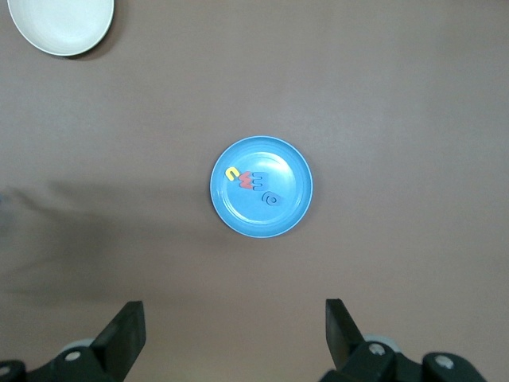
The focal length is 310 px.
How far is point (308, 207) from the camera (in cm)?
61.8
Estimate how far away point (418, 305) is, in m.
0.63
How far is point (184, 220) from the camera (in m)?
0.63
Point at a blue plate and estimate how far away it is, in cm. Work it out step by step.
Position in the image: (280, 219)
Edge pixels: (210, 187), (312, 187)
Apparent size = 312 − 210 = 102 px
True size ≈ 19.7 cm
Depth = focal length × true size ÷ apparent size = 310 × 19.7 ÷ 102 = 59.9 cm
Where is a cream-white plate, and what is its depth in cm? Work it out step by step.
Position in the image: (60, 25)
Edge pixels: (17, 28), (108, 28)
Apparent size = 108 − 17 = 91 px
True size ≈ 16.8 cm
Depth = focal length × true size ÷ apparent size = 310 × 16.8 ÷ 91 = 57.2 cm
